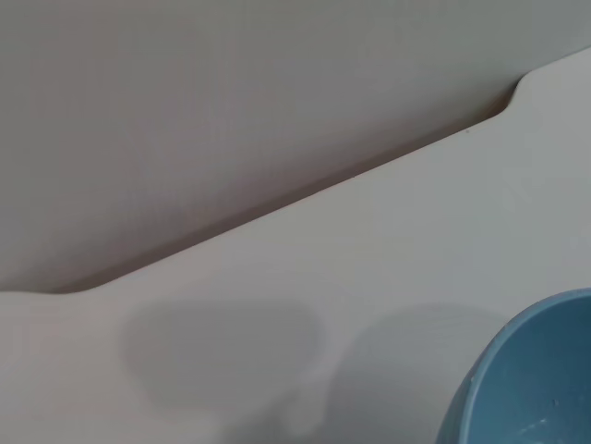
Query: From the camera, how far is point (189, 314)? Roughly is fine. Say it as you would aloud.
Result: Thirty centimetres
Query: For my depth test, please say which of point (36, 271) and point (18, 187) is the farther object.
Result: Point (36, 271)
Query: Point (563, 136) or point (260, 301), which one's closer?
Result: Point (260, 301)
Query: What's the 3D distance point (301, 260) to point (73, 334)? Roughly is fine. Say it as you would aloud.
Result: Thirteen centimetres
